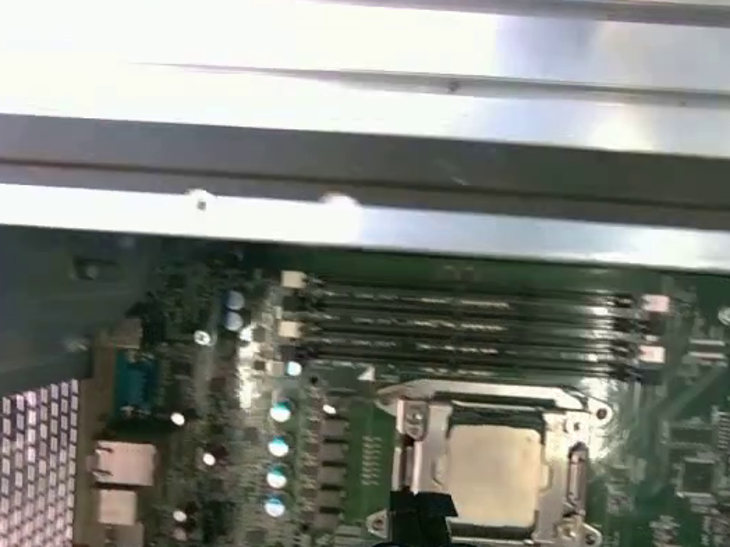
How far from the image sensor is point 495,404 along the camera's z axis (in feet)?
0.779

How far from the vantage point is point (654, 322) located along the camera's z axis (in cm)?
22.2

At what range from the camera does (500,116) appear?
268 mm

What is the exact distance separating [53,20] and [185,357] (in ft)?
0.563

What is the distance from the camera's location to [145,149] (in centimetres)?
9.5

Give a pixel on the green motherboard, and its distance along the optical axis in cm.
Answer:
(712, 423), 23.5 cm

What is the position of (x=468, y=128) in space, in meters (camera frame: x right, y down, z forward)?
(0.050, -0.069, 0.268)

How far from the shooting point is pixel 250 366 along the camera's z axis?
0.806ft

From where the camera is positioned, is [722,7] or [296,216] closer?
[296,216]

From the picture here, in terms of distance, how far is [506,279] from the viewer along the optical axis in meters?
0.240

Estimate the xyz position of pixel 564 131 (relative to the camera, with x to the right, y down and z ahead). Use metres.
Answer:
(0.096, -0.068, 0.266)

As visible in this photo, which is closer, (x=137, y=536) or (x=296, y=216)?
(x=296, y=216)

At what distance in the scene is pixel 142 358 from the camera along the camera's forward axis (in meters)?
0.245

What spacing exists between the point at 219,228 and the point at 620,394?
0.208 metres

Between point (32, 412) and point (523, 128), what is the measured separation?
0.236 m

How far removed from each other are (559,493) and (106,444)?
0.621 ft

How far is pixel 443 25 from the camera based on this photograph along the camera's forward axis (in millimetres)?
268

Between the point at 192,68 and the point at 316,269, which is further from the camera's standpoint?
the point at 192,68
